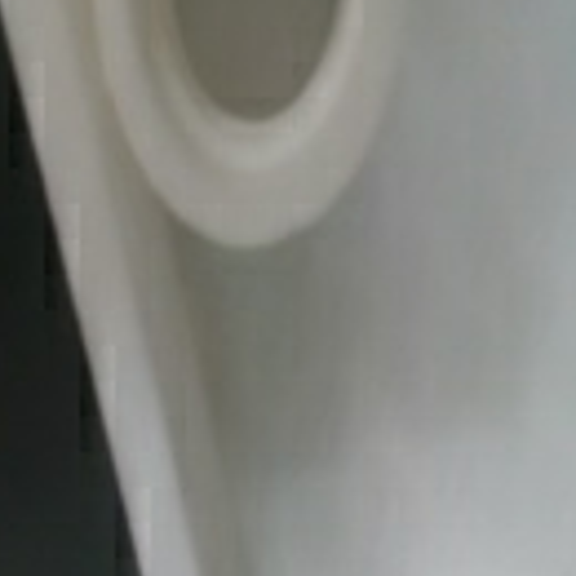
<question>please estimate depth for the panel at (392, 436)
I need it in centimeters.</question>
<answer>10.9cm.</answer>
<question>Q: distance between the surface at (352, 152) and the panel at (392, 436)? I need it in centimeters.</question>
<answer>3.6cm.</answer>
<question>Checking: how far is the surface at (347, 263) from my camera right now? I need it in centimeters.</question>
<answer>10.5cm.</answer>
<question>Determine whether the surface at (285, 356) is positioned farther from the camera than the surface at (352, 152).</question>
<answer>Yes.</answer>
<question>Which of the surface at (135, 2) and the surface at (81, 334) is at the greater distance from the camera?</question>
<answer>The surface at (81, 334).</answer>
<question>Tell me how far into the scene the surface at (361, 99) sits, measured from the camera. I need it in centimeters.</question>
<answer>8.0cm.</answer>
